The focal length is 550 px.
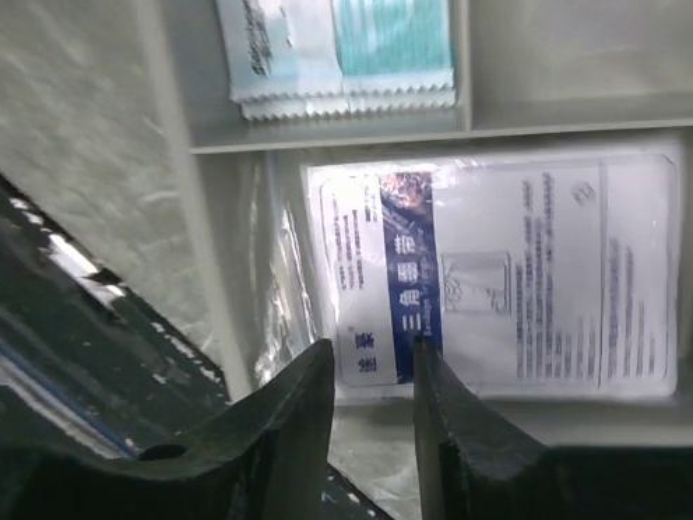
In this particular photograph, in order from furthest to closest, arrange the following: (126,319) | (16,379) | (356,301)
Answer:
(16,379)
(126,319)
(356,301)

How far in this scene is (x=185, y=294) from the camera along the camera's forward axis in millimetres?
197

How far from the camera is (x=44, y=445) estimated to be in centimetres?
24.1

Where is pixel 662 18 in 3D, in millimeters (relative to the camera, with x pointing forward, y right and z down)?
(131, 78, -59)

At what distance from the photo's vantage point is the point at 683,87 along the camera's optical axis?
0.444 ft

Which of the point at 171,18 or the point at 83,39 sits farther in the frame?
the point at 83,39

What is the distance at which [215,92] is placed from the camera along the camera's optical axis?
147mm

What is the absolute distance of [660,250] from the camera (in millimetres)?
129

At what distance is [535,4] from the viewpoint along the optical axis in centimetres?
13.6

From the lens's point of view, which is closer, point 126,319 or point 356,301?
point 356,301

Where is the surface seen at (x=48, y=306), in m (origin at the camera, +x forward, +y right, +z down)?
(0.212, -0.111, 0.018)

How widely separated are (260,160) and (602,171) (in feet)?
0.31

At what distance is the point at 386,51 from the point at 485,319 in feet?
0.24

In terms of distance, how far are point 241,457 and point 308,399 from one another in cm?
4.0

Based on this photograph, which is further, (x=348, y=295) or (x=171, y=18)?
(x=348, y=295)

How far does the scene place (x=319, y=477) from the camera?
4.90 inches

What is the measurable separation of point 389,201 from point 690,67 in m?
0.08

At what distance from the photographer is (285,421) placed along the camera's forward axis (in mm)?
90

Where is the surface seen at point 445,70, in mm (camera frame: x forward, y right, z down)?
(141, 25, -48)

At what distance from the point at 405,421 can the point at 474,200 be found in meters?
0.08

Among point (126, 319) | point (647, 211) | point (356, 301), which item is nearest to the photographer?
point (647, 211)

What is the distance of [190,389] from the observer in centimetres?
21.4

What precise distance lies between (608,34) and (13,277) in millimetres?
212
